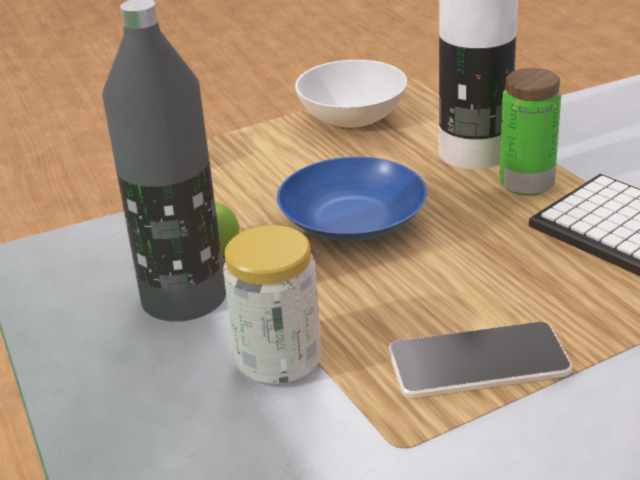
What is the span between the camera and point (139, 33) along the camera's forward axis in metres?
0.902

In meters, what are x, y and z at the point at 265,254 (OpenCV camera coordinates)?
(-0.047, 0.012, 0.898)

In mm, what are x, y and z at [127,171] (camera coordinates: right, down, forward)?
(-175, -62, 954)

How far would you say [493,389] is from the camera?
925 mm

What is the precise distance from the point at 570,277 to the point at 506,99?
0.712ft

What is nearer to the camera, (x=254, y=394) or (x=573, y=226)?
(x=254, y=394)

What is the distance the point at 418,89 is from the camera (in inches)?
57.01

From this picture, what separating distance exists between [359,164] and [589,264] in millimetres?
296

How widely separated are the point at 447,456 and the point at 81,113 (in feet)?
7.194

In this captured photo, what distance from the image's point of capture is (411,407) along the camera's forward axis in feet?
2.991

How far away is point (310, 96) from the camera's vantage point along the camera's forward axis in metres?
1.396

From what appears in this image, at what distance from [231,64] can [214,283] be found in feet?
6.947

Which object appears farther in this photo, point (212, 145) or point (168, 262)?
point (212, 145)

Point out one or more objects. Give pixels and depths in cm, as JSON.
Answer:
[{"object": "jar", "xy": [530, 131], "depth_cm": 114.5}]

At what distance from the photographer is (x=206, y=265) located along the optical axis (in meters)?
1.018

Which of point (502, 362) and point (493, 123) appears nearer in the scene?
point (502, 362)

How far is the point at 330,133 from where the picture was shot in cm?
135.3

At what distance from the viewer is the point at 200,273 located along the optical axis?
1016 mm
